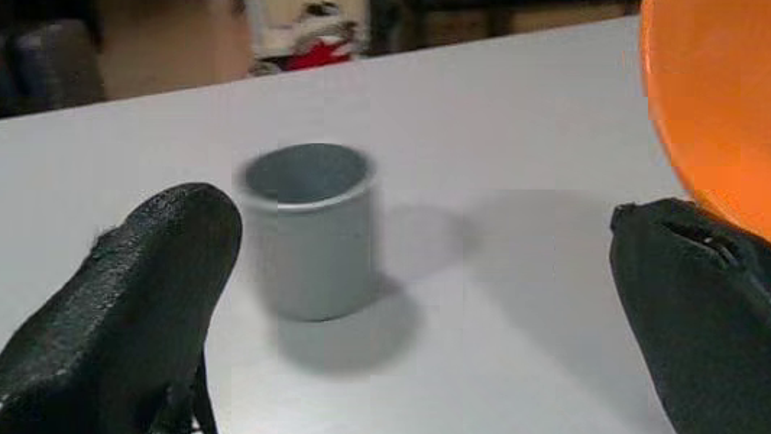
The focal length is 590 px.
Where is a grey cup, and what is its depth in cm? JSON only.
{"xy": [310, 227], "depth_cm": 29.0}
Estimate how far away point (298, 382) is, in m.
0.28
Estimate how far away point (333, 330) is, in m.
0.31
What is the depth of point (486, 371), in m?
0.28
